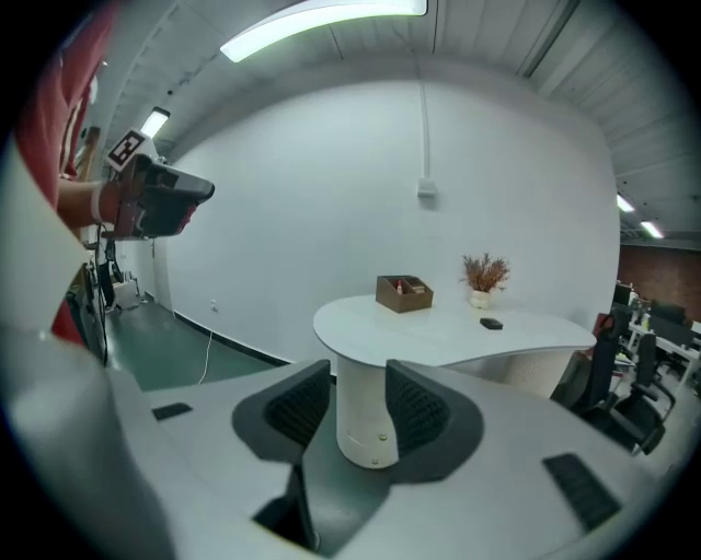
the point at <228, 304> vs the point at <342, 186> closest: The point at <342, 186>
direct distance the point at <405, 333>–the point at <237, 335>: 153 cm
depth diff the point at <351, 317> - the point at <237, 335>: -72 cm
